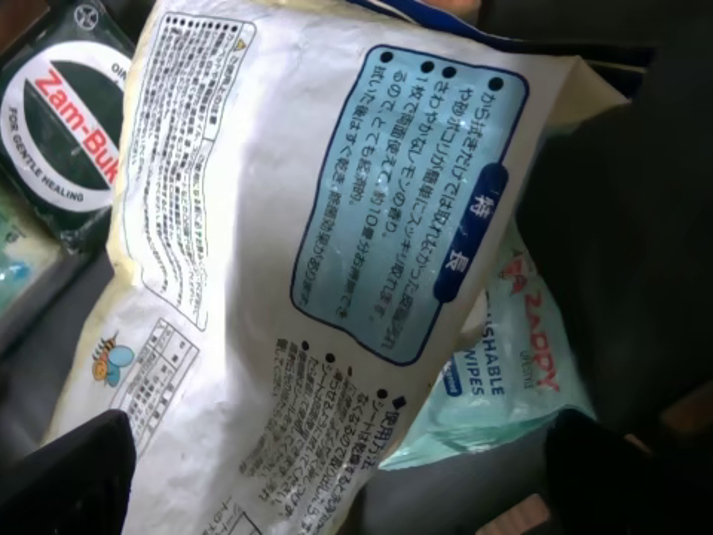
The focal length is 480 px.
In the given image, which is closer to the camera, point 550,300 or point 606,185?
point 550,300

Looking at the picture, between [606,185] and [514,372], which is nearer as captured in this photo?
[514,372]

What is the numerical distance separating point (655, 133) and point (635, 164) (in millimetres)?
12

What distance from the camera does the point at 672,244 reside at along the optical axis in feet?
0.547

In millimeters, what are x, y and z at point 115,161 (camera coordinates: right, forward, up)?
(-81, 158, 36)

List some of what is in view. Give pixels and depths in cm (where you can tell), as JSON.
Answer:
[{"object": "Zam-Buk tin", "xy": [66, 127], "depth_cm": 15.6}, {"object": "white printed pouch", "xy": [302, 223]}, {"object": "wipes pack", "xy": [510, 364], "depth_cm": 14.3}]

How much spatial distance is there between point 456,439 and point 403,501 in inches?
1.50

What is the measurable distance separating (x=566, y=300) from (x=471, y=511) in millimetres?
81

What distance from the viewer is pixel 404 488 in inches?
6.88

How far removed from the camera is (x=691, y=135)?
0.166m

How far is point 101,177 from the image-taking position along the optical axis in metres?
0.158

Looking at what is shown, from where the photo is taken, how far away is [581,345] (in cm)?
17.0

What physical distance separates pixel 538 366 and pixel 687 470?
4.8cm

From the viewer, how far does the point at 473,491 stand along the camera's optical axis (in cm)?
17.0

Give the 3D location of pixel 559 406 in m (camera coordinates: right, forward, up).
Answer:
(0.060, 0.145, -0.041)

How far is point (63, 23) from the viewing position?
156mm

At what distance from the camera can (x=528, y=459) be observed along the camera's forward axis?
169mm
